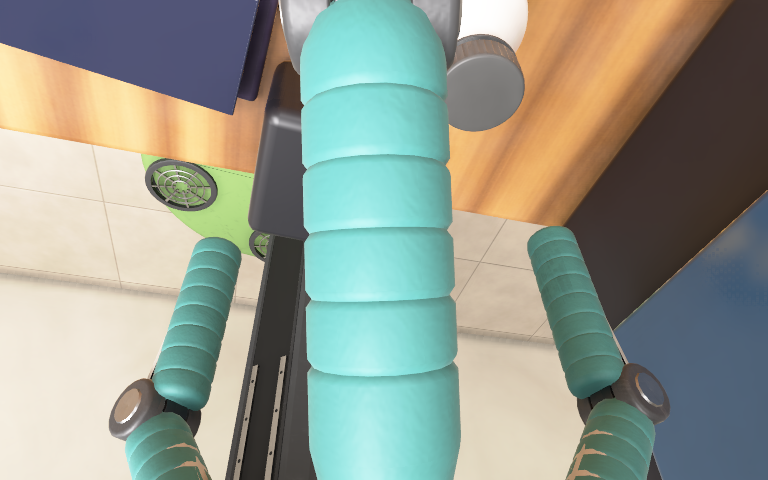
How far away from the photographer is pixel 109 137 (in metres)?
0.32

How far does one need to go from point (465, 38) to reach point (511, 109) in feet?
0.09

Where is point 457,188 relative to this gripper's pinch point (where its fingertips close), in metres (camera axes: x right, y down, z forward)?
(0.051, -0.018, 0.219)

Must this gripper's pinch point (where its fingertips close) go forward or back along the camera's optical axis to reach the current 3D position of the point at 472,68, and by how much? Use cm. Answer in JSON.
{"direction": "forward", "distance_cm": 3.2}

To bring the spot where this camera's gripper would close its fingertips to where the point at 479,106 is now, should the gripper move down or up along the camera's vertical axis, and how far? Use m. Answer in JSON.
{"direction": "up", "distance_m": 0.028}

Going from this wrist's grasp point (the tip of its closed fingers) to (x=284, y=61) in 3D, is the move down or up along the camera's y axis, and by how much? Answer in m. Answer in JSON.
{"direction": "up", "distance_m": 0.077}

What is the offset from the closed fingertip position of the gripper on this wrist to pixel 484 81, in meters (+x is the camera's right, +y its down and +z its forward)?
(0.033, -0.034, 0.035)

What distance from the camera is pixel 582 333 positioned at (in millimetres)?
125

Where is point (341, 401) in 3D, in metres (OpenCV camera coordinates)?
(-0.003, 0.013, 0.041)

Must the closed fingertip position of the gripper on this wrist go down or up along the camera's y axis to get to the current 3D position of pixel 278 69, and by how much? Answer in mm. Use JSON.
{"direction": "up", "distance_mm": 72}

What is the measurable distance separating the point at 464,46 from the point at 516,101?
2.5 cm

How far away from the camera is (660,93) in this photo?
297 millimetres

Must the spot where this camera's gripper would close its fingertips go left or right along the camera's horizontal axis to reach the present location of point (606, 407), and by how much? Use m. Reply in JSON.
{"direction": "right", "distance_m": 0.050}

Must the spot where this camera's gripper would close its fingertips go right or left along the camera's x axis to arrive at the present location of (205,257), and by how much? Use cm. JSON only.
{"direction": "left", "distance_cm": 4.9}

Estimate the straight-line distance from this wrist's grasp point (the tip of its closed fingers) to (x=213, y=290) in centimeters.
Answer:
5.4

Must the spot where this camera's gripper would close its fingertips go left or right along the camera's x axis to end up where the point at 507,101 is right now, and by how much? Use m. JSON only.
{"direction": "right", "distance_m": 0.042}

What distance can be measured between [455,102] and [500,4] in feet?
0.14

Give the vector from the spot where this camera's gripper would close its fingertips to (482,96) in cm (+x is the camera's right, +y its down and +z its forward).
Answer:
(3.4, -3.0, 3.9)

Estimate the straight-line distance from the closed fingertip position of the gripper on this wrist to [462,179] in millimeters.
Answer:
221

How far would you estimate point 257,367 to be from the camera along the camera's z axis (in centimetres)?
81.3
